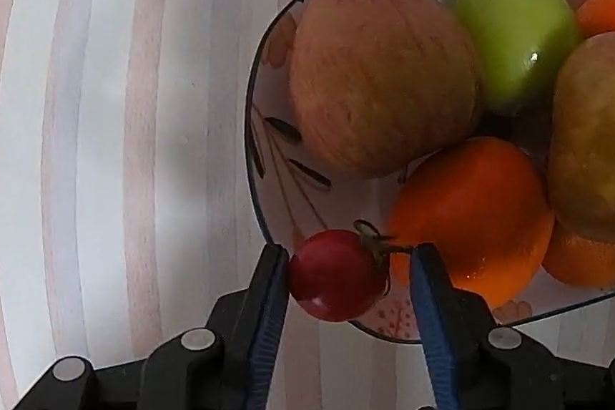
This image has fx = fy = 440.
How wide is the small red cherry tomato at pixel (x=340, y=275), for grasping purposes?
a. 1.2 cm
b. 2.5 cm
b.
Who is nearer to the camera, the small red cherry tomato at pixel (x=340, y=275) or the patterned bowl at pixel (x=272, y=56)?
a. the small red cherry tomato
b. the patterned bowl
a.
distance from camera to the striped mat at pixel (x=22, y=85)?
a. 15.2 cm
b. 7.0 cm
a.
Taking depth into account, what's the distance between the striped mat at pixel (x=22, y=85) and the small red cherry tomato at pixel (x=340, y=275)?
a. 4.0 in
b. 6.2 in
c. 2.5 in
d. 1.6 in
b.
